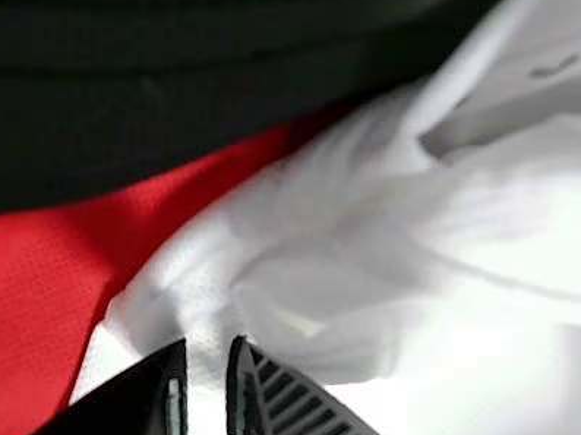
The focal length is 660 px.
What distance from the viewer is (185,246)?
129mm

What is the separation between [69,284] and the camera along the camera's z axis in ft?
0.410

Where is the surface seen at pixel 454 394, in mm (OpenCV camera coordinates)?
(39, 43, 165)

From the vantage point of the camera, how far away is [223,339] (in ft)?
0.476

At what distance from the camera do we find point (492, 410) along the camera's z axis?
169 millimetres

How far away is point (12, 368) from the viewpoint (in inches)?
4.92

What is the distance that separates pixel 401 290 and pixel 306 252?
20 millimetres

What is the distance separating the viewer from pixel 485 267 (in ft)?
0.427

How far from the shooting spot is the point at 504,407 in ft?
0.552

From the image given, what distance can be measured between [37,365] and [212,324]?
0.038m

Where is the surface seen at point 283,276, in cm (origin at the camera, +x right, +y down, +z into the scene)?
(-0.1, 1.2, 13.9)

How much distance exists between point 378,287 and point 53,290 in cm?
6.5

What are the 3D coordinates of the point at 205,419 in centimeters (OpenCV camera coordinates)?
(-1.9, 4.6, 14.7)

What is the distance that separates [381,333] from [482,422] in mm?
45

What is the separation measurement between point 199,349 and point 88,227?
0.040 m

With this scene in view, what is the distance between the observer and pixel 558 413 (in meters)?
0.170

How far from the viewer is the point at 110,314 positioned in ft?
0.437

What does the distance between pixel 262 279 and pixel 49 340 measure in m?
0.045
